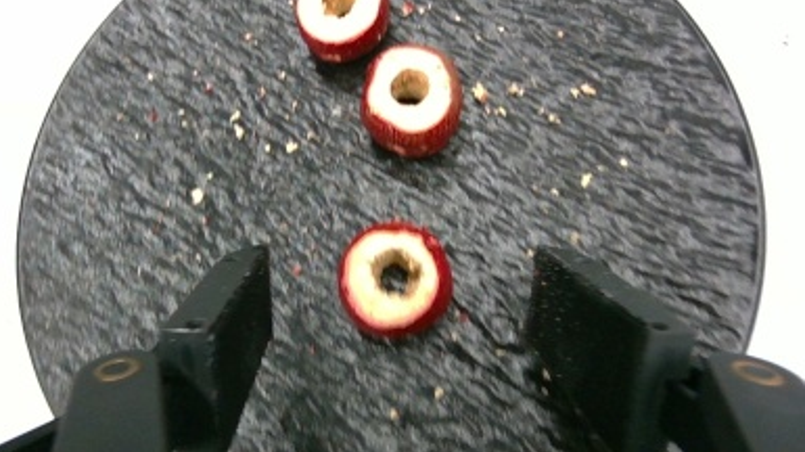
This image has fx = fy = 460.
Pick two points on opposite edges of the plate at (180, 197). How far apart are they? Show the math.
Physical size ≈ 20.7 cm
Edge pixels: (19, 238), (762, 238)
Size in pixels = 762 - 19 = 743 px
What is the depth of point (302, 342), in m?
0.14
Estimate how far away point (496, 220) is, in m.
0.13
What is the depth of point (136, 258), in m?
0.14
